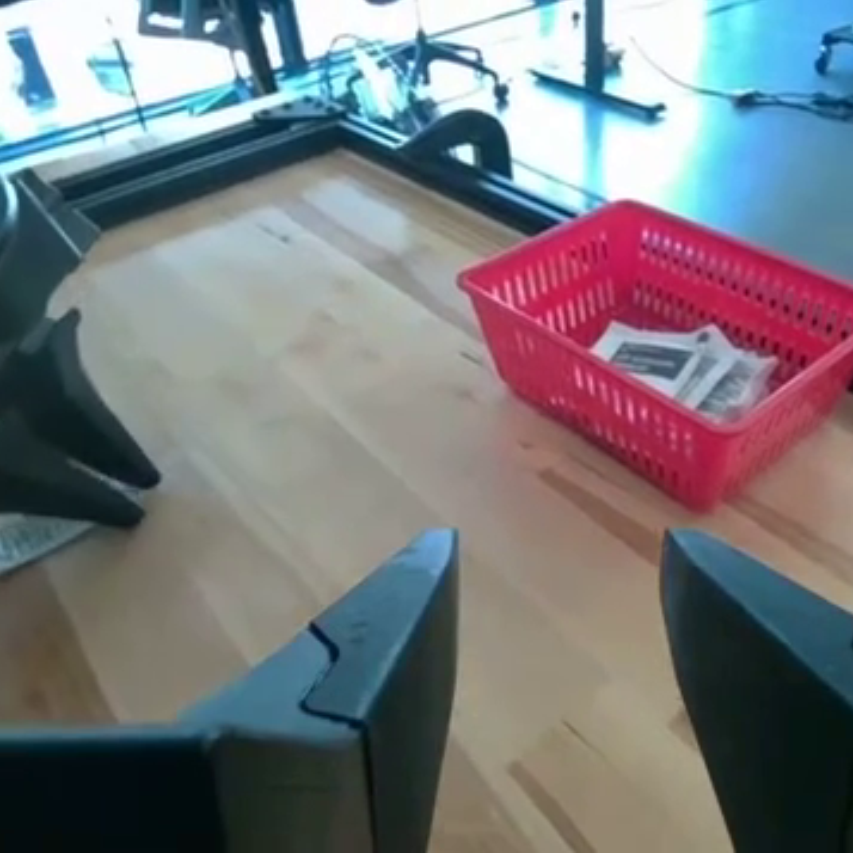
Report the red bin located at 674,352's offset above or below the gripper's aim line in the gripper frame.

Down: 35 millimeters

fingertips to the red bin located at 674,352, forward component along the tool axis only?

Approximately 237 millimeters

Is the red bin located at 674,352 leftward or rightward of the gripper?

Right

